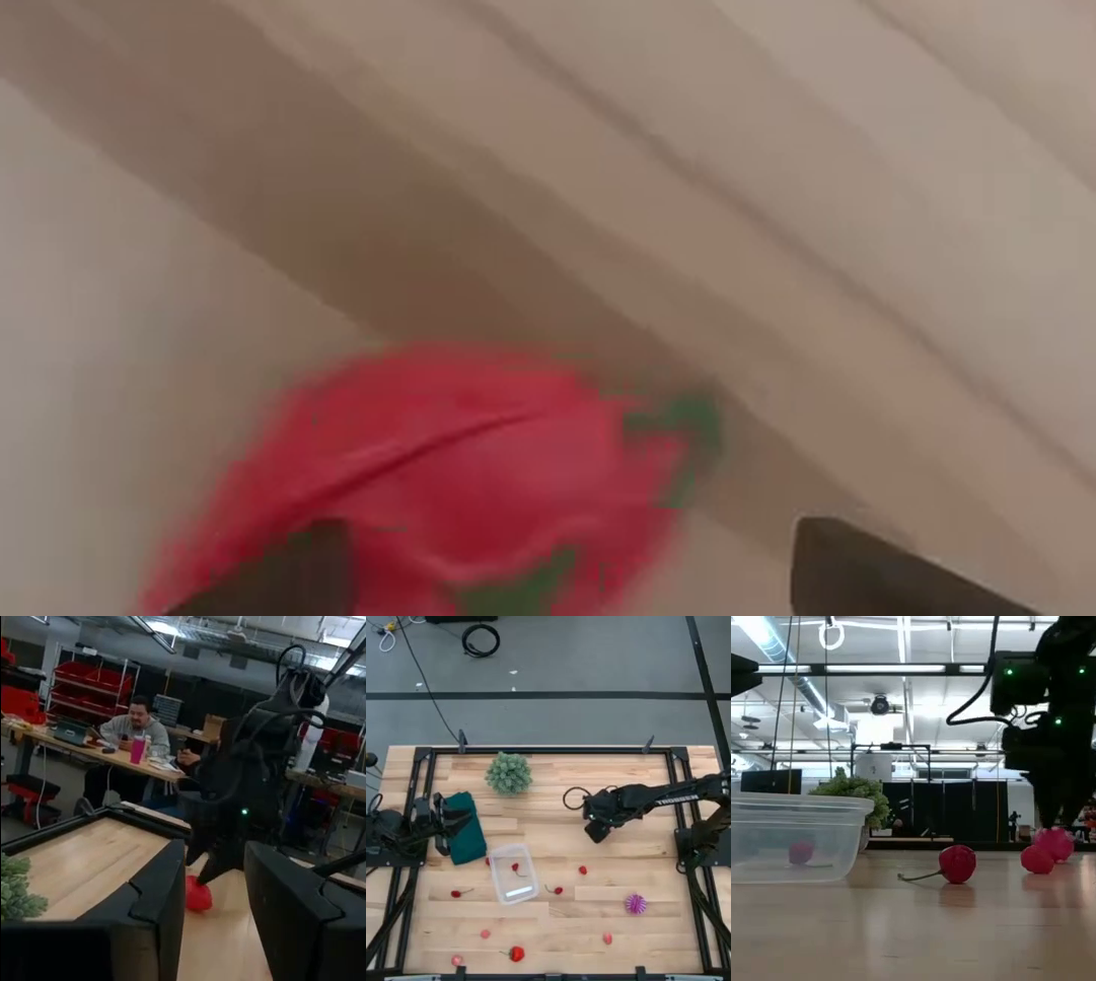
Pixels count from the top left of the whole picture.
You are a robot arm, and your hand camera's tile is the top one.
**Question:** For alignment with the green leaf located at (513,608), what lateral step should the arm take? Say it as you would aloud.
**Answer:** Eight millimetres to the left

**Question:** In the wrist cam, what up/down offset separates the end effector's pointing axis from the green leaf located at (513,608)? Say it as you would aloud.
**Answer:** Twenty-two millimetres down

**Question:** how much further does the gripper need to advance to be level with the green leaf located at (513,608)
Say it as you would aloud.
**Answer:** Twenty-two millimetres

